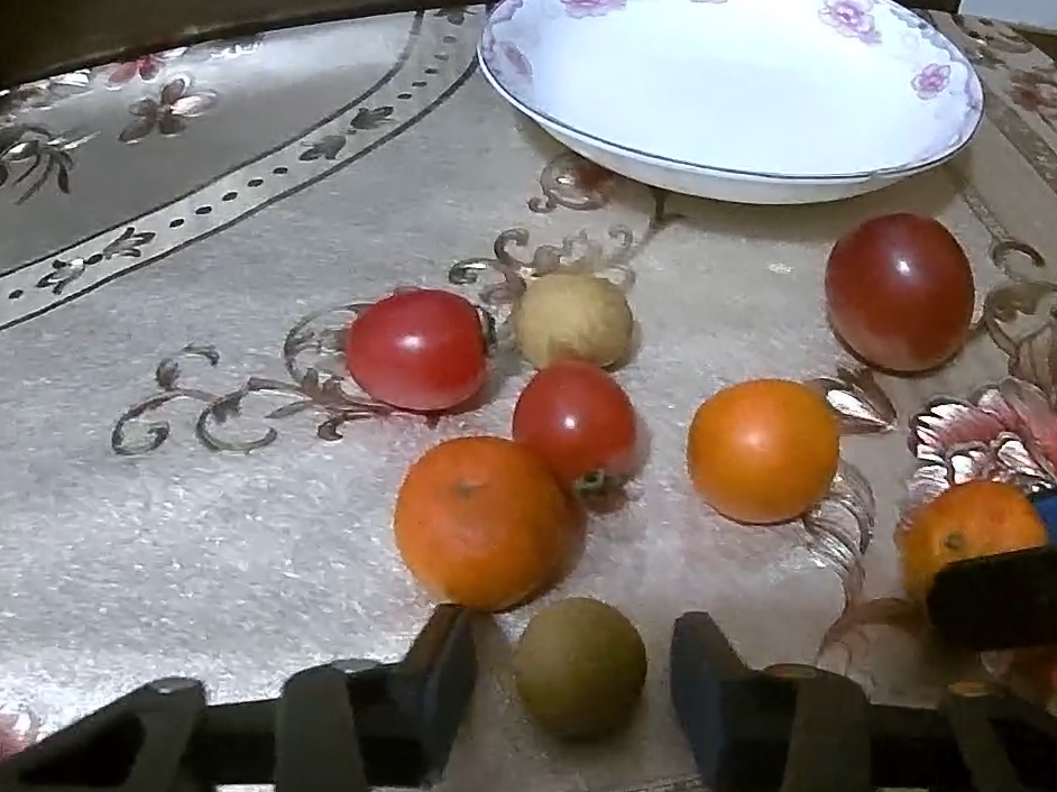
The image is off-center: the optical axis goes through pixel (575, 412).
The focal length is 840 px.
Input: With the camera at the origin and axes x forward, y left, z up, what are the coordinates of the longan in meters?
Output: (0.141, -0.001, -0.040)
